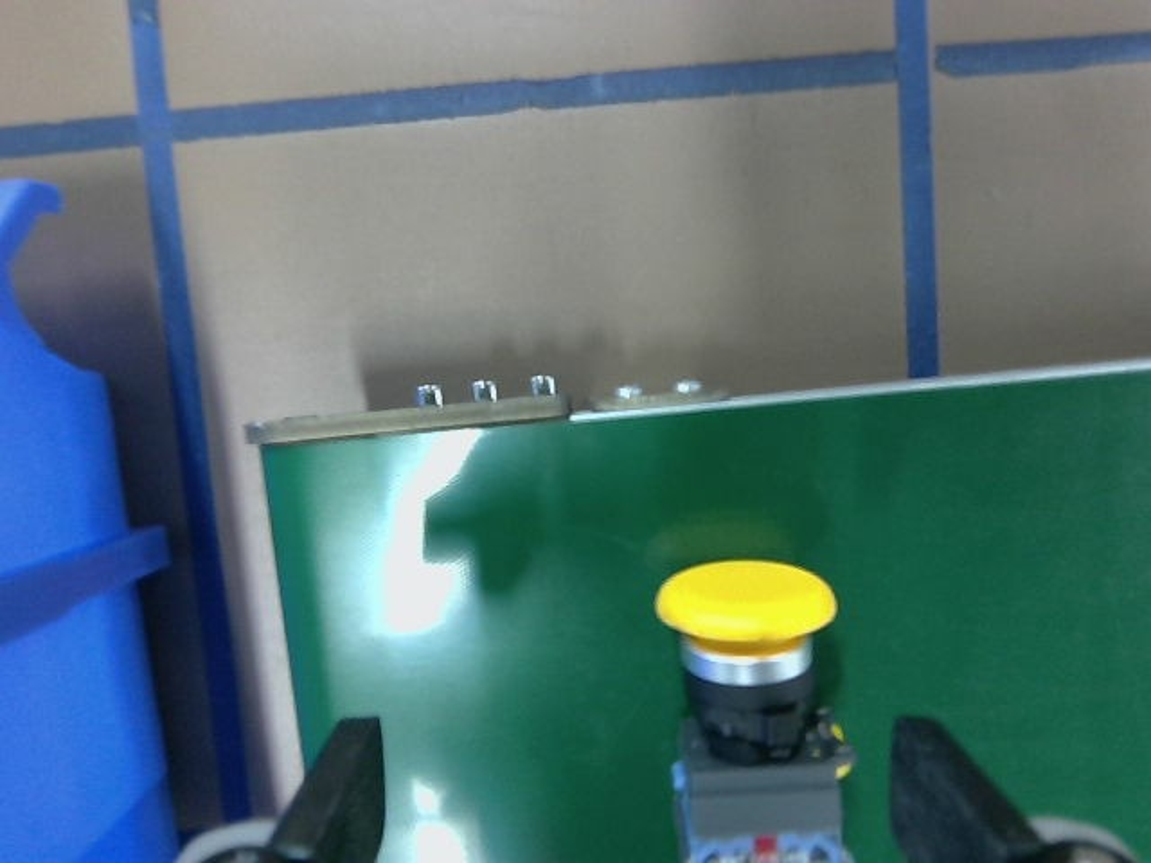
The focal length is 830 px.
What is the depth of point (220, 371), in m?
0.27
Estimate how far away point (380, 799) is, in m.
0.14
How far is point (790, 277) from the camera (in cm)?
26.7
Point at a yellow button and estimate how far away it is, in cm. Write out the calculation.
Pixel: (741, 606)
Edges: (657, 606), (835, 606)
Apparent size = 835 - 657 = 178 px
True size ≈ 4.4 cm
Distance from the camera = focal length * true size / apparent size = 830 * 4.4 / 178 = 20.5 cm
